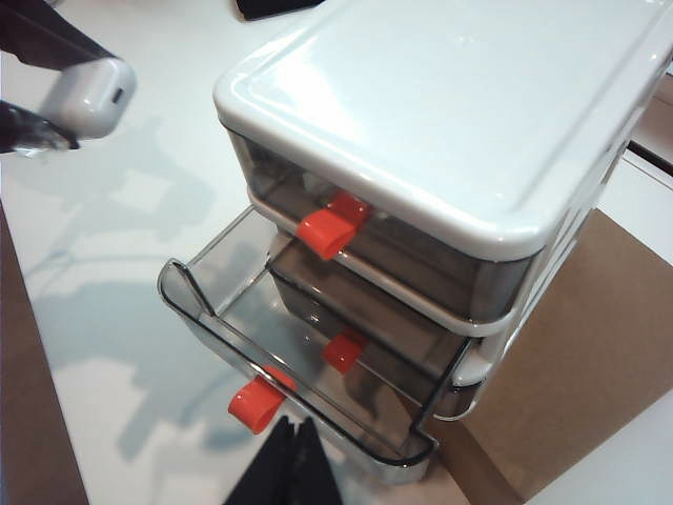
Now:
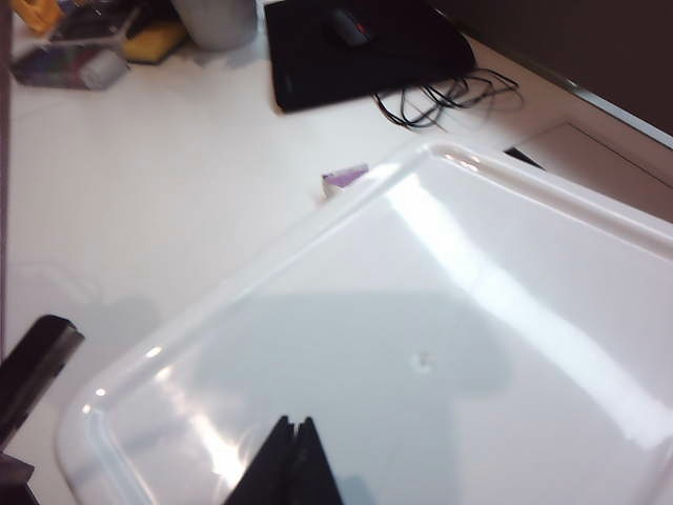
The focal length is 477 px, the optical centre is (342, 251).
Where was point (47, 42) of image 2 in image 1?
out of view
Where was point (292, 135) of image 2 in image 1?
[260, 41]
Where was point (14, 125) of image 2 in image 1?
out of view
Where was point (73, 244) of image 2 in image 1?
hidden
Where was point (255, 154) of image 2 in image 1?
[225, 59]
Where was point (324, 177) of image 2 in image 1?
hidden
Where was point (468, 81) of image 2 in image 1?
out of view
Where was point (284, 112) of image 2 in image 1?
[247, 19]
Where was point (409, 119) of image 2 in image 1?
hidden
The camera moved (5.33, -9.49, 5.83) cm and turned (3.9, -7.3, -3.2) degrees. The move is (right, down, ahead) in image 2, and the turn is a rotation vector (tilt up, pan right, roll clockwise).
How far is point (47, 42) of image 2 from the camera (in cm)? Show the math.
Match in image 1: out of view, so can't triangulate
Depth ≈ 90.2 cm
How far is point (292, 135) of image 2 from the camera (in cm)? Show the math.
Match in image 1: (260, 41)
Lens distortion: small
With the camera's turn undone = (260, 41) rotated by (-3.9, 7.3, 3.2) degrees = (333, 79)
Disparity in y = 79 - 135 = -56 px
Pixels from centre = 79 - 251 = -172 px
Depth = (focal length × move down - pixels from centre × move ahead) / disparity = (477 × (-9.49) - (-172) × 5.83) / (-56) = (-4526.73 - (-1002.76)) / (-56) = -3523.97 / (-56) = 62.9 cm
